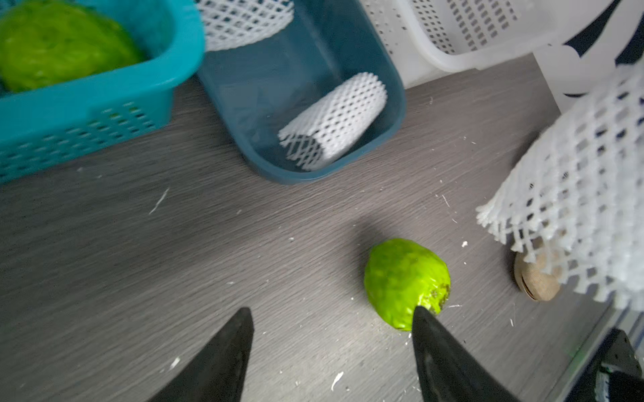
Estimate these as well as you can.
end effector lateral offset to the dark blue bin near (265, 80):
left: 6.4 centimeters
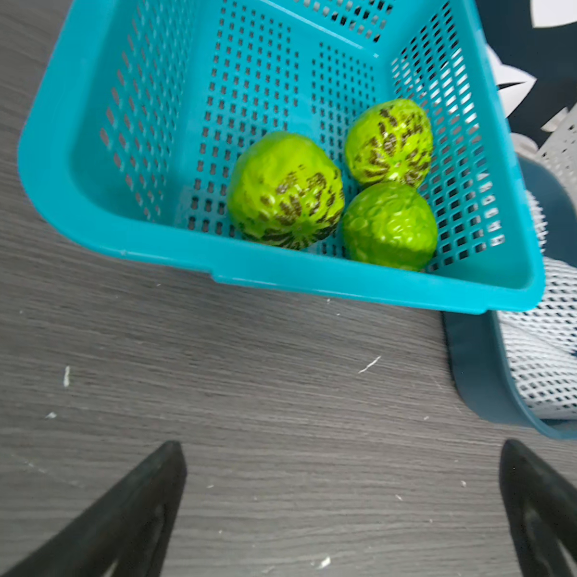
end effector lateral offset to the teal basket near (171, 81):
left: 10.8 centimeters
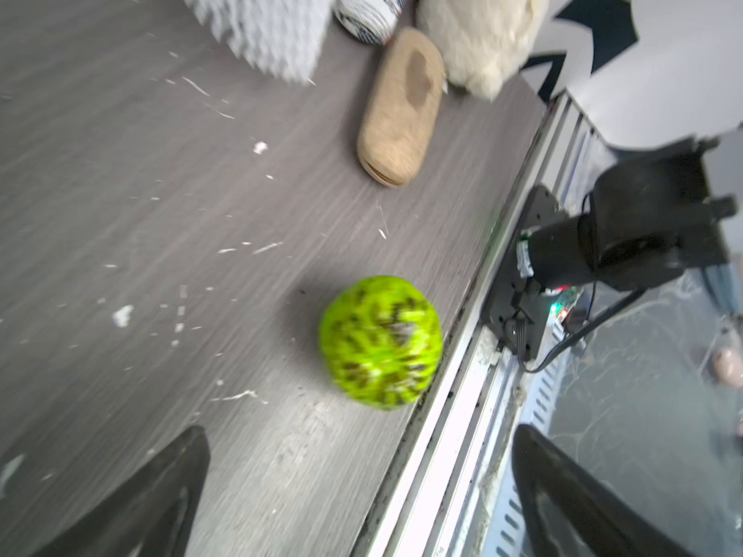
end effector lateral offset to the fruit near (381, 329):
right: 1.5 centimeters
